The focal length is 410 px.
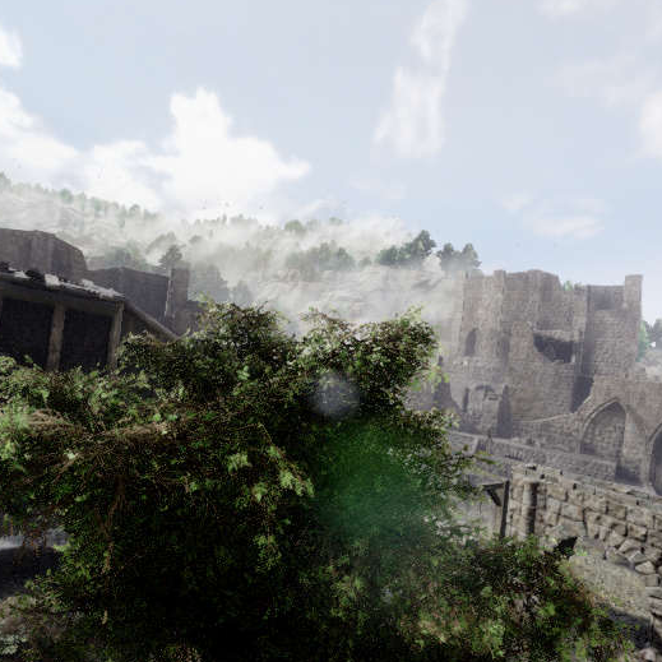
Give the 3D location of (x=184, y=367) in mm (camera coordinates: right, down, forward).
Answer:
(-2581, 659, 6997)

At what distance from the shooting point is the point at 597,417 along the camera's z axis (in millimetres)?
31490

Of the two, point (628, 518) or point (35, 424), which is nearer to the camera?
point (35, 424)

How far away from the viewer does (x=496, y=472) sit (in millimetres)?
29407

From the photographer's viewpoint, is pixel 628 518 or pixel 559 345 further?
pixel 559 345

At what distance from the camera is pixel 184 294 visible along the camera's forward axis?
36899 mm

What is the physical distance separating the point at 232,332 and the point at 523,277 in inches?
2167

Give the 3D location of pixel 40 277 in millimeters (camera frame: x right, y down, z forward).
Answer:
(-11722, -2133, 15847)

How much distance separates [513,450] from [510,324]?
89.6 feet

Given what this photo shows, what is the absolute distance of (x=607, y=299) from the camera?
57281mm

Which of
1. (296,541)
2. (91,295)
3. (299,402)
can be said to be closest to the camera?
(296,541)

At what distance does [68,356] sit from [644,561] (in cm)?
2352

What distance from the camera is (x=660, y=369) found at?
73.4 metres

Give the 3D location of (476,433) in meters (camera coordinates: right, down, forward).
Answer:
(12.50, 8.91, 35.87)

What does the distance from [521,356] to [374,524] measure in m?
44.8

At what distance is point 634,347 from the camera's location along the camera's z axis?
46838mm

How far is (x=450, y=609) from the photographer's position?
3.40 meters

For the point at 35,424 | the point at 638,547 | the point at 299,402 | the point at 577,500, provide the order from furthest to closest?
the point at 577,500
the point at 638,547
the point at 299,402
the point at 35,424

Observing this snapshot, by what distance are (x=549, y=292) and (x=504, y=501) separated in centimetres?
4515

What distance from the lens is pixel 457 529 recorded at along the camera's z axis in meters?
4.59

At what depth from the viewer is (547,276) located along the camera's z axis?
5296 centimetres

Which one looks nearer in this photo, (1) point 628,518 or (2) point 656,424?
(1) point 628,518

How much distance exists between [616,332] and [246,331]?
174 ft
